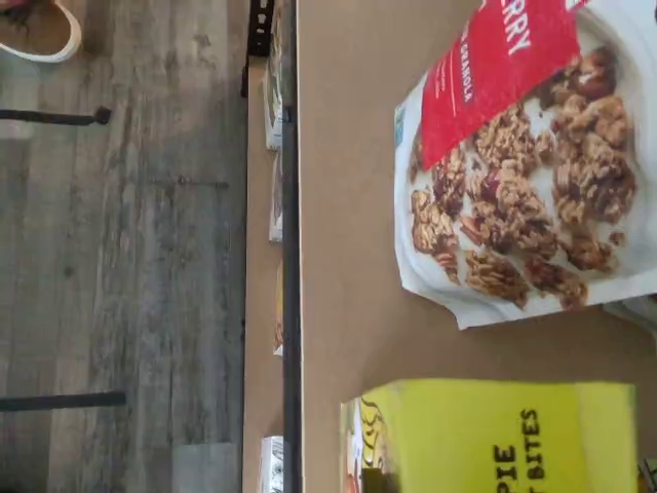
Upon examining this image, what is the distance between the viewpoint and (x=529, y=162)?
0.203 meters

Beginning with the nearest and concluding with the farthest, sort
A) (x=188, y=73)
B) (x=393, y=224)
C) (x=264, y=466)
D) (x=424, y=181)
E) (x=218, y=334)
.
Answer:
(x=424, y=181)
(x=393, y=224)
(x=264, y=466)
(x=218, y=334)
(x=188, y=73)

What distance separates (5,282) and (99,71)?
1.305ft

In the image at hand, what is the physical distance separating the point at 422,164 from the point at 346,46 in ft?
0.326

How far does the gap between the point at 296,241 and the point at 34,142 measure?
888 millimetres

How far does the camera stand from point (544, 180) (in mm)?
198

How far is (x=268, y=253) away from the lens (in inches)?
38.22

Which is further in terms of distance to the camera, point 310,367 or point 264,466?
point 264,466

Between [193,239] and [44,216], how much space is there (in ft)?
0.767

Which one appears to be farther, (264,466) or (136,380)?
(136,380)

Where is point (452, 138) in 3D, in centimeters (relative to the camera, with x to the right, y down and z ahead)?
(4.5, -4.7, 24.1)

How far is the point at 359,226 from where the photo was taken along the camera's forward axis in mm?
297

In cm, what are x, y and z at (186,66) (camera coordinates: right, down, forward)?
(-27.2, -34.5, 112.3)

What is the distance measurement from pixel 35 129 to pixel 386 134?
90.7 cm

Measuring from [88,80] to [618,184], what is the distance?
107.6 cm

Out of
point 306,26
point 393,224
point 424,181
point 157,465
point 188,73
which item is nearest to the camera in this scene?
point 424,181

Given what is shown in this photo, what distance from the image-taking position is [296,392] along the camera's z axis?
0.944 feet

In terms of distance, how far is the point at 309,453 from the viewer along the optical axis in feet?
0.863

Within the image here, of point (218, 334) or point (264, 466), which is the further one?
point (218, 334)

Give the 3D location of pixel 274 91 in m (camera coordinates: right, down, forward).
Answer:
(-0.092, -0.242, 0.907)

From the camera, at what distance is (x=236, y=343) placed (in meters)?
0.991

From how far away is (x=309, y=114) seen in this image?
1.016 ft

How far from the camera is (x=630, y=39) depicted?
173mm
